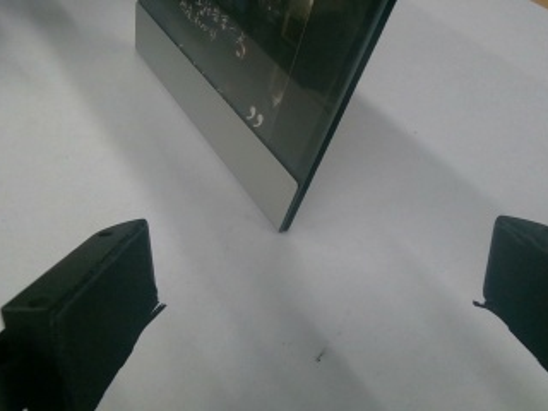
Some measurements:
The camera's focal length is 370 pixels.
<question>Check: the spot at pixel (264,355) nearer than 2.7 inches to camera?
[A] Yes [B] No</question>
<answer>[B] No</answer>
<question>Could you estimate how far the spot at pixel (288,71) is from the camera?
[A] 5.0 inches [B] 1.3 inches [C] 2.0 inches [D] 3.2 inches</question>
<answer>[A] 5.0 inches</answer>
<question>Need to know the nearer one: the spot at pixel (355,324) or the spot at pixel (367,125).
[A] the spot at pixel (367,125) [B] the spot at pixel (355,324)</question>
<answer>[B] the spot at pixel (355,324)</answer>
<question>Of the two, the spot at pixel (324,137) and the spot at pixel (494,124), which one is farther back?
[A] the spot at pixel (324,137) [B] the spot at pixel (494,124)</question>
<answer>[B] the spot at pixel (494,124)</answer>
<question>How far off is the spot at pixel (209,298) from whoever took this picture?
[A] 5.6 inches [B] 10.0 inches</question>
<answer>[A] 5.6 inches</answer>
<question>If you stretched a string from the spot at pixel (288,71) straight to the spot at pixel (494,124), how long would it be?
[A] 1.6 inches [B] 3.2 inches [C] 6.3 inches</question>
<answer>[C] 6.3 inches</answer>
